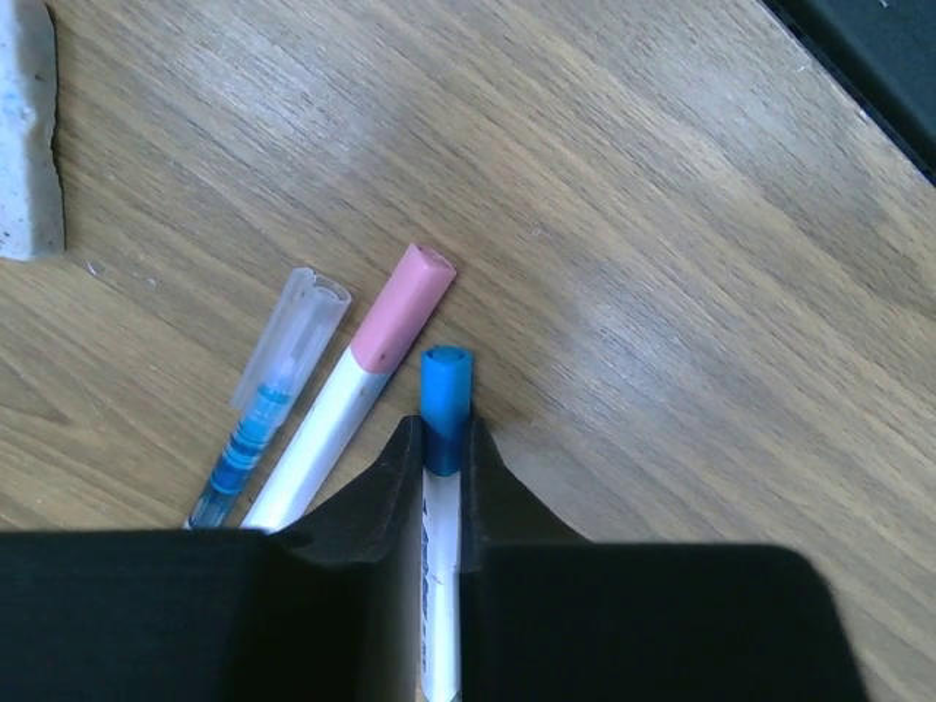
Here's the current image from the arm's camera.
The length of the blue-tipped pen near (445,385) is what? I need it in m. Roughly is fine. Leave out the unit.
0.03
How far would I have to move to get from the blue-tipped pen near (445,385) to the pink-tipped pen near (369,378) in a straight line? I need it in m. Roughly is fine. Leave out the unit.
0.02
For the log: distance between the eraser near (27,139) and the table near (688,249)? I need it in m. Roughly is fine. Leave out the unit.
0.15
